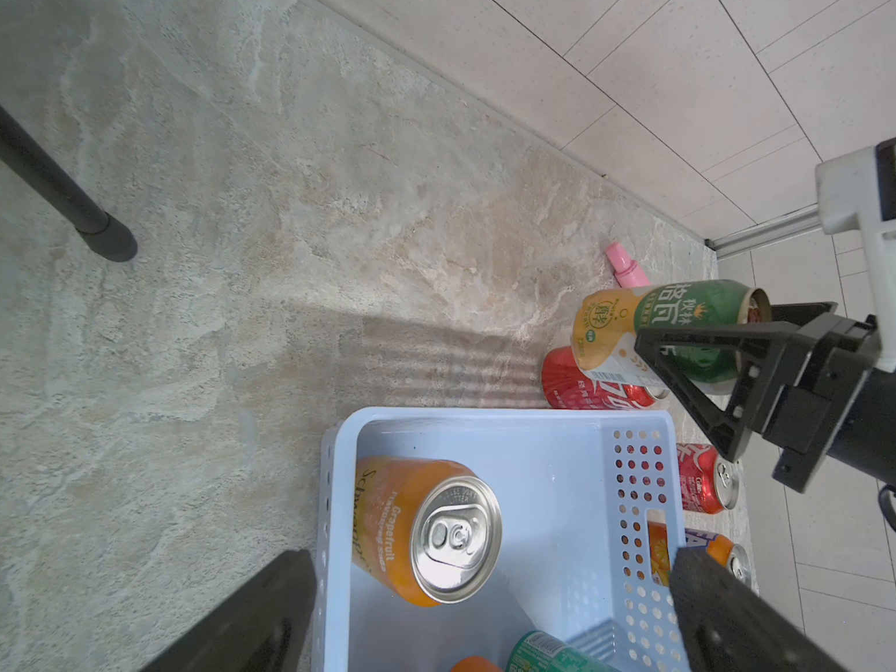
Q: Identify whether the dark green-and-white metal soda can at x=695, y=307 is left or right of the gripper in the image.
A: Confirmed: right.
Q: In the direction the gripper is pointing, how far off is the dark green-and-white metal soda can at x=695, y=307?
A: I'd say 0.15 m.
